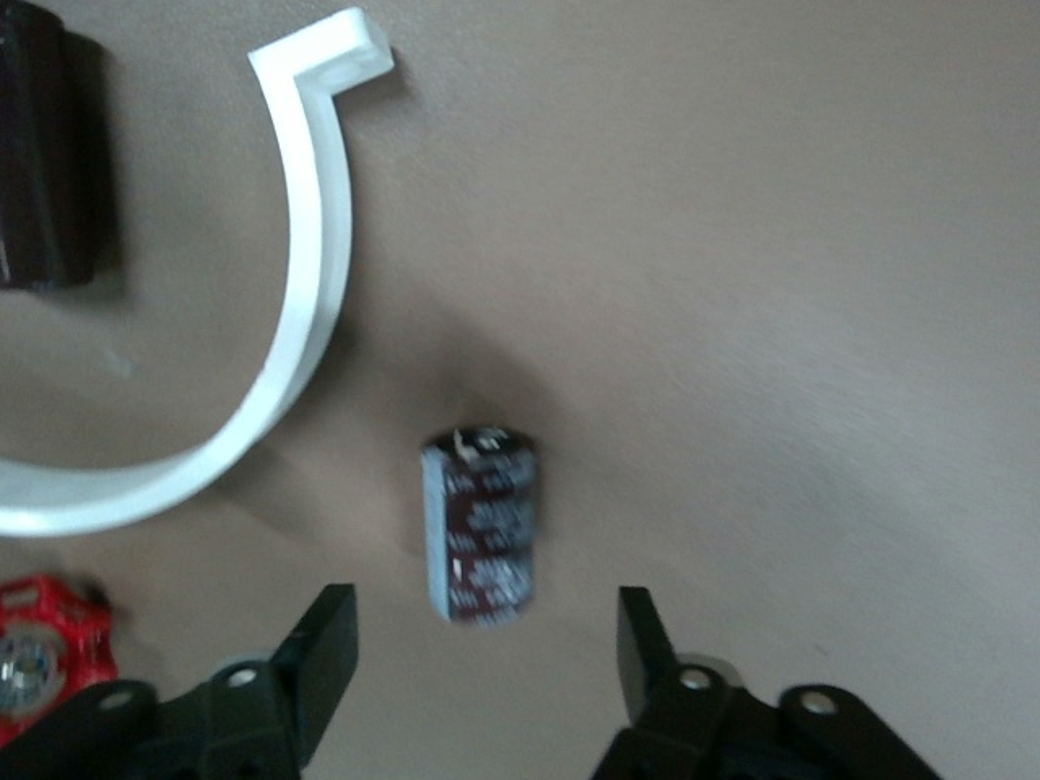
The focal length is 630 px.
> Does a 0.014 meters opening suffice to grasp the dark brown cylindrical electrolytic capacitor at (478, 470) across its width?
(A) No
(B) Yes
A
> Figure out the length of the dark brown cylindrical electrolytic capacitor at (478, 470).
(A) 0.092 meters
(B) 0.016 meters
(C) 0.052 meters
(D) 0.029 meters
C
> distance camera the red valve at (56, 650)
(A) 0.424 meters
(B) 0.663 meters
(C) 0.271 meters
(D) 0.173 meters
D
